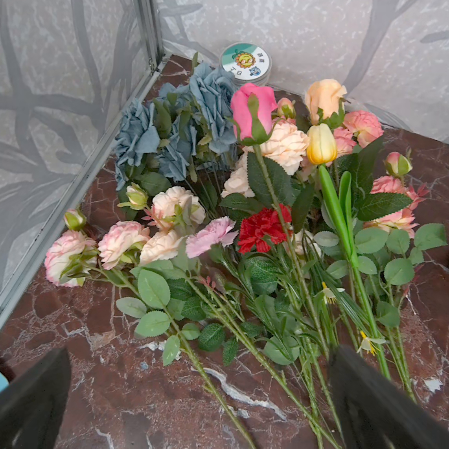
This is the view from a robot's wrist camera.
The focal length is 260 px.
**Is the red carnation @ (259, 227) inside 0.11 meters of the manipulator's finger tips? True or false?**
false

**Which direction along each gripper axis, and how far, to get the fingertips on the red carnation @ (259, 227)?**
0.067 meters to the right / 0.057 meters down / 0.189 meters forward

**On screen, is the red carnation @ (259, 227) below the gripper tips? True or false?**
false

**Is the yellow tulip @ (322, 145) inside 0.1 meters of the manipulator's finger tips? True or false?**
false

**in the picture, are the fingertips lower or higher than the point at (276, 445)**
higher

